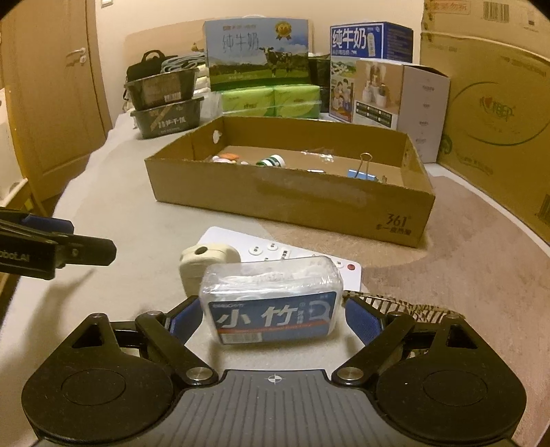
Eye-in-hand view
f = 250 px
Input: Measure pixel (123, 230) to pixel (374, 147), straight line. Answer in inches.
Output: Between pixel (123, 230) and pixel (374, 147), the distance is 15.3 in.
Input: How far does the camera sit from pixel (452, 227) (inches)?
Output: Relative to the camera, pixel (452, 227) sits at a depth of 10.4 in.
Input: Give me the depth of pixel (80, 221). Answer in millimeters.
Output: Pixel (80, 221) has a depth from the camera of 300 mm.
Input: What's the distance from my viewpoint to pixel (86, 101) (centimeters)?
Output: In camera coordinates, pixel (86, 101) has a depth of 119.2 cm.
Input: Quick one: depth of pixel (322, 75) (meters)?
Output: Pixel (322, 75) is at a depth of 0.620 m.
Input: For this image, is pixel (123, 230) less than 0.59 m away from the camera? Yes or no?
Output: Yes.
